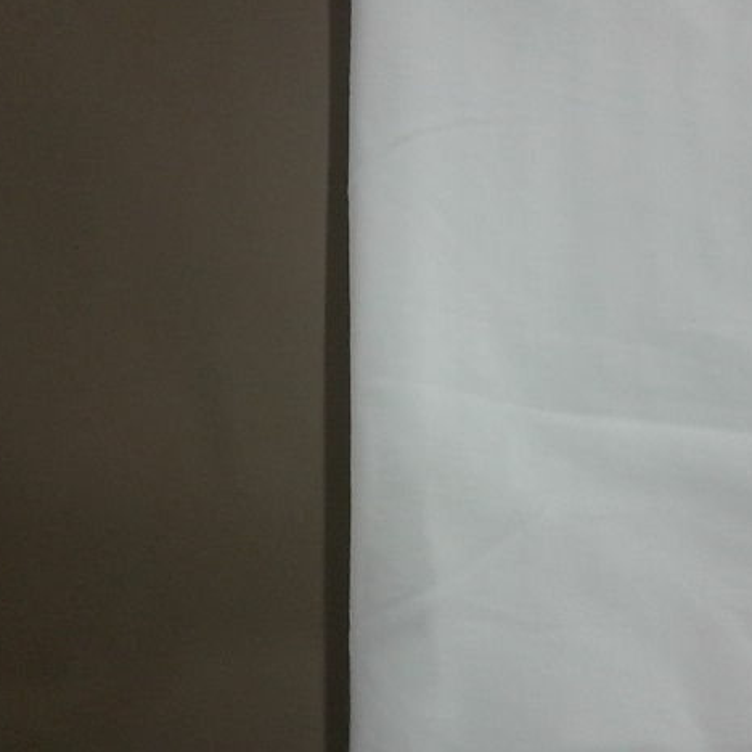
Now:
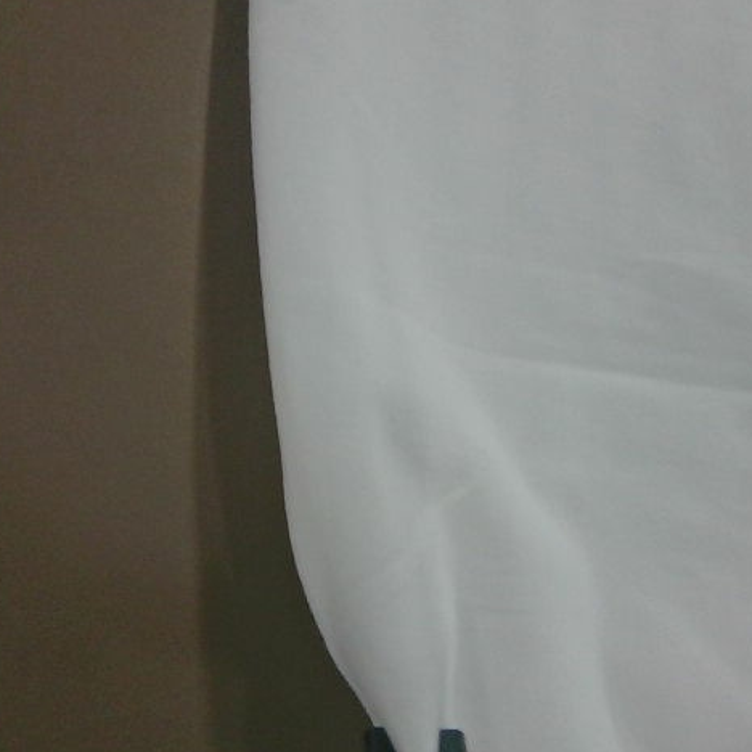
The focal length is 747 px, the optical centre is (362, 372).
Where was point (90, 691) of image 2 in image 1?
[227, 639]
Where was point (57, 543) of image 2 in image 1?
[195, 515]
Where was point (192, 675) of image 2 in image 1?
[310, 626]
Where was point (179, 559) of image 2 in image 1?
[296, 529]
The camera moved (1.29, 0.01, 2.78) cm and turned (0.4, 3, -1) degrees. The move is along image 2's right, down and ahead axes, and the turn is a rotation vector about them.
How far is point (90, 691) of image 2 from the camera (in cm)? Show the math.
In image 1: (227, 639)
Lens distortion: small
With the camera's turn undone = (227, 639) rotated by (-0.4, -3, 1) degrees = (181, 645)
Disparity in x = 181 − 90 = 91 px
Pixels from centre = 181 − 362 = -181 px
Depth = (focal length × move right − pixels from centre × move ahead) / disparity = (747 × 1.29 − (-181) × 2.78) / 91 = (963.63 − (-503.18)) / 91 = 1466.81 / 91 = 16.1 cm
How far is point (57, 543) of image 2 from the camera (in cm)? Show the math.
In image 1: (195, 515)
Lens distortion: small
With the camera's turn undone = (195, 515) rotated by (-0.4, -3, 1) degrees = (151, 519)
Disparity in x = 151 − 57 = 94 px
Pixels from centre = 151 − 362 = -211 px
Depth = (focal length × move right − pixels from centre × move ahead) / disparity = (747 × 1.29 − (-211) × 2.78) / 94 = (963.63 − (-586.58)) / 94 = 1550.21 / 94 = 16.5 cm
